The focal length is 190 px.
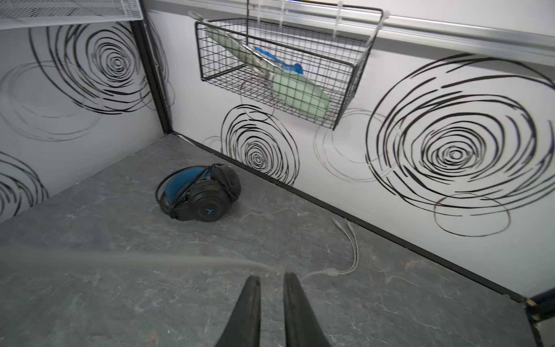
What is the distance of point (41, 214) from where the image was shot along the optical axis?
48.1 cm

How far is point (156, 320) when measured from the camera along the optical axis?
0.351 meters

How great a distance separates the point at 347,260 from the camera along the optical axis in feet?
1.514

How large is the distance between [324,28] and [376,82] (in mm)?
144

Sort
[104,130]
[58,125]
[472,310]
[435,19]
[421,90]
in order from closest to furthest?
[435,19]
[421,90]
[472,310]
[58,125]
[104,130]

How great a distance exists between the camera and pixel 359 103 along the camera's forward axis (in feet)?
1.411

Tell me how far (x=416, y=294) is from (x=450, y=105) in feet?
1.206

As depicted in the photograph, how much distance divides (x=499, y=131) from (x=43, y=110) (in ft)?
3.306

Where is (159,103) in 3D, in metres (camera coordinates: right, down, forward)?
(-0.431, -0.250, 0.750)

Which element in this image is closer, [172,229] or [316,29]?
[316,29]

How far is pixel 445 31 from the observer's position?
0.290 meters

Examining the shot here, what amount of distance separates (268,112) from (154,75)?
0.450 m

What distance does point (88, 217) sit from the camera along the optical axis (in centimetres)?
48.6

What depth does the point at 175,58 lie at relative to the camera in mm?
646

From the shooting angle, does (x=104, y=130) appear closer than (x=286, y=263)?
No

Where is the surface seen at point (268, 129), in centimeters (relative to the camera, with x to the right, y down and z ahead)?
(-1.0, -12.5, 60.1)

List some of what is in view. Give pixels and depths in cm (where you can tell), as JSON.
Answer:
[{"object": "black headphones", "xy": [198, 195], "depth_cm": 44.8}, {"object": "white cable", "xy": [353, 244]}]

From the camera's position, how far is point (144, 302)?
0.370 meters
